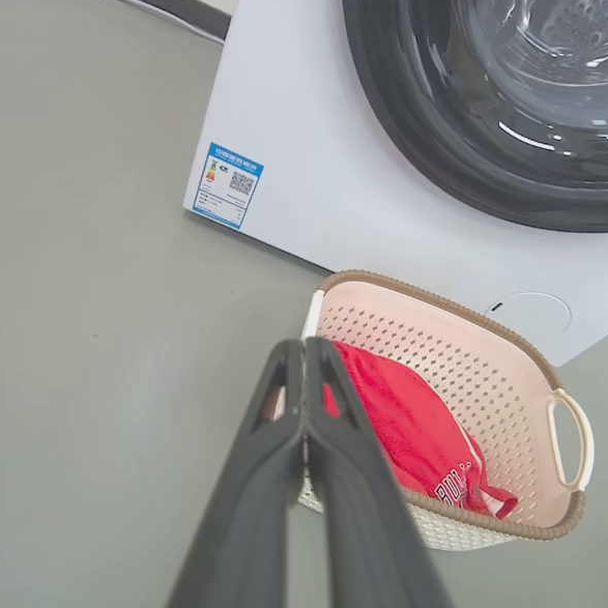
| object width the sticker (millimeters) | 69 |
| the white washing machine depth (from camera) (millimeters) | 508 |
